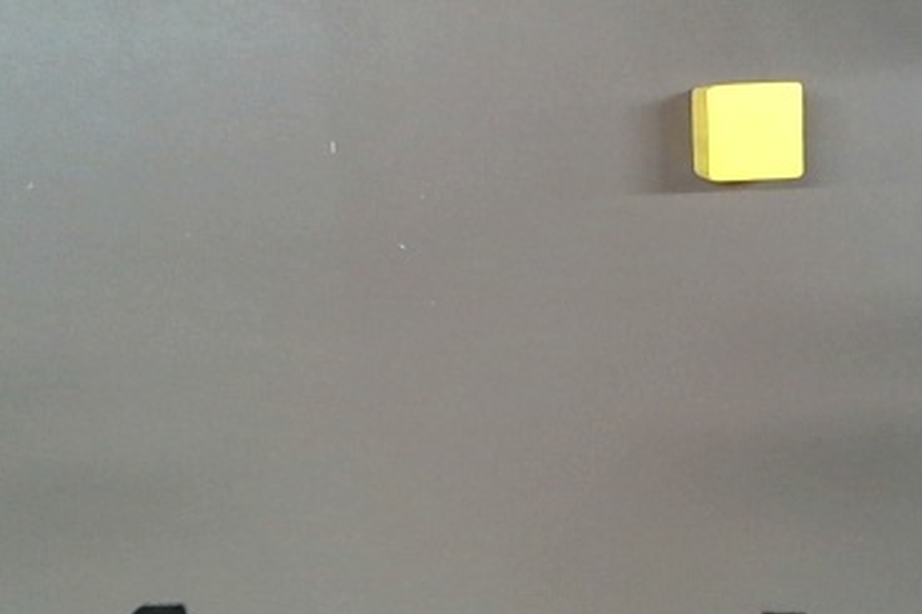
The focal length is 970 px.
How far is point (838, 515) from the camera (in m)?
0.596
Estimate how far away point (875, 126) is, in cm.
55.4
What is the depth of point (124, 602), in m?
0.596
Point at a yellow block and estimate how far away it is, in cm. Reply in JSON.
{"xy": [745, 124], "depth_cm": 49.9}
